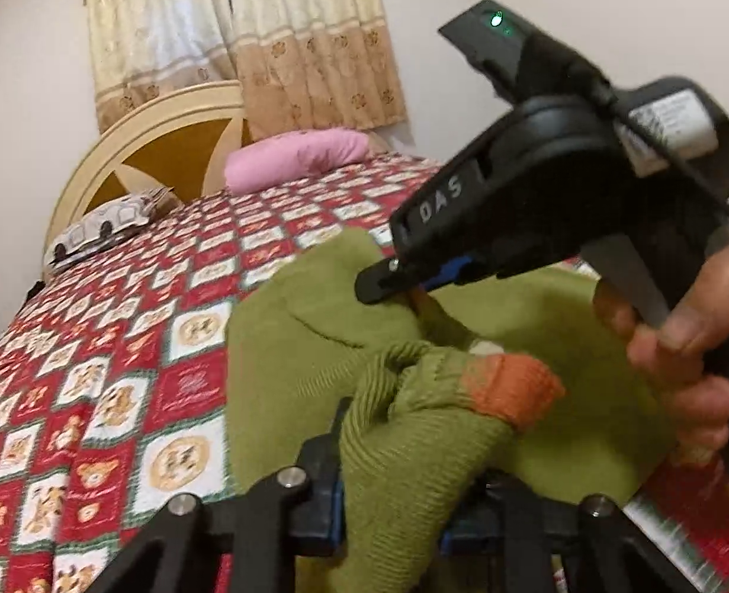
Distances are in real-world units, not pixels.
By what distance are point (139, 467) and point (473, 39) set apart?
1.054ft

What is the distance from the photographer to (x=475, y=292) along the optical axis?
0.29 metres

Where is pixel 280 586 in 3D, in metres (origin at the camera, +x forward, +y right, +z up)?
(0.046, -0.016, -0.049)

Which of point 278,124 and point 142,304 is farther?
point 278,124

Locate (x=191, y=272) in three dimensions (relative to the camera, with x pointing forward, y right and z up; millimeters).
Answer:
(570, -296, 43)

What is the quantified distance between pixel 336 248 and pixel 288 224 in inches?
19.39

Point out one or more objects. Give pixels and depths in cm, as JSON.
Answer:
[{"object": "red-and-white checked quilt", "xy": [105, 340], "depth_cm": 41.6}, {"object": "orange cuff", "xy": [514, 393], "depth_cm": 7.8}, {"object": "pink pillow", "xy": [298, 159], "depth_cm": 117.5}]

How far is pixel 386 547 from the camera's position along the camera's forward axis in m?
0.07

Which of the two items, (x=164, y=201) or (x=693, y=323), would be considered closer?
(x=693, y=323)

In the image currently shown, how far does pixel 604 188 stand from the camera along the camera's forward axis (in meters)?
0.08

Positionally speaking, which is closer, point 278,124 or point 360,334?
point 360,334

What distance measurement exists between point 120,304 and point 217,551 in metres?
0.62

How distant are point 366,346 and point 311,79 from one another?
5.606ft

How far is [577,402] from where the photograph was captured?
0.557ft

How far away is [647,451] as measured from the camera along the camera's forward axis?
0.13 m

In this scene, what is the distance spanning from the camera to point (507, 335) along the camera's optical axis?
234 mm

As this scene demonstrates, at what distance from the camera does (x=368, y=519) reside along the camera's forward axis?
0.07 meters

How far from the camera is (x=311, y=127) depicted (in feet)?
5.16
